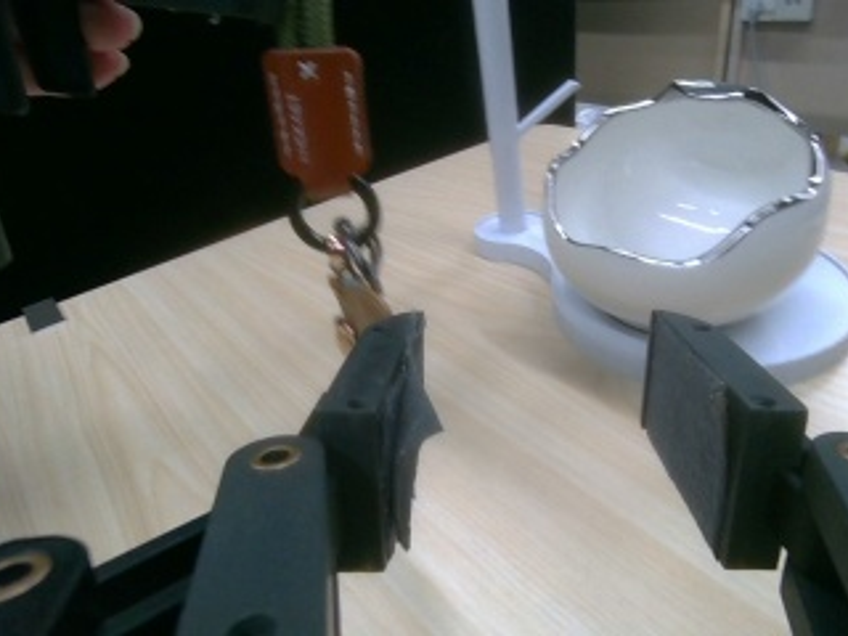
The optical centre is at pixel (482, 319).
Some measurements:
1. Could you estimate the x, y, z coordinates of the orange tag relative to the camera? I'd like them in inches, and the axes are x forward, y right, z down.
[5.7, -1.7, -2.4]
